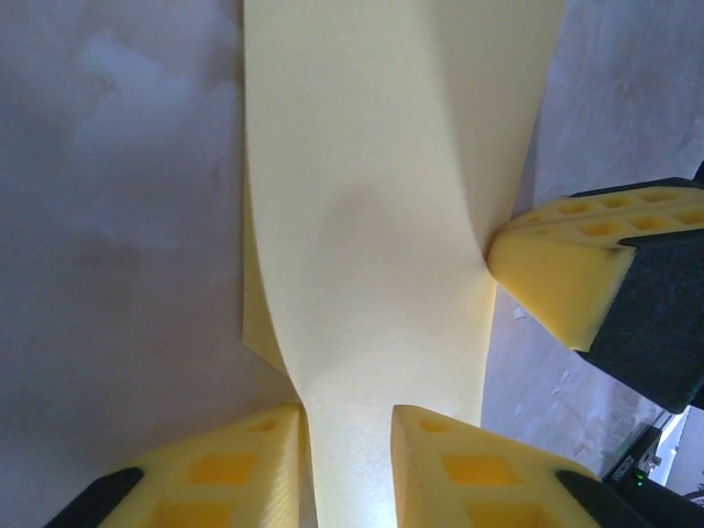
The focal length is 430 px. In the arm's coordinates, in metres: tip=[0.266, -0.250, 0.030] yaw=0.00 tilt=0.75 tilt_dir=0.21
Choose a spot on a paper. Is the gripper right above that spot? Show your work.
Paper: pixel (392, 110)
Where the gripper would land: (305, 395)
Error right in the image ≈ 0.026 m
Error up in the image ≈ 0.065 m
Image right, in the arm's axes = (cos(yaw), sin(yaw)) = (cos(0.00), sin(0.00)) = (1.000, 0.000)
Image up, in the arm's axes = (-sin(yaw), cos(yaw)) = (0.000, 1.000)
Move = error right × image right + error up × image up = 0.026 × (1.000, 0.000) + 0.065 × (0.000, 1.000) = (0.026, 0.065) m
Target = tip + move = (0.266, -0.250) + (0.026, 0.065) = (0.292, -0.185) m
Length of the move = √(0.026² + 0.065²) = 0.070 m
Lined up (within 0.02 m)? 0.070 ≥ 0.02, so no
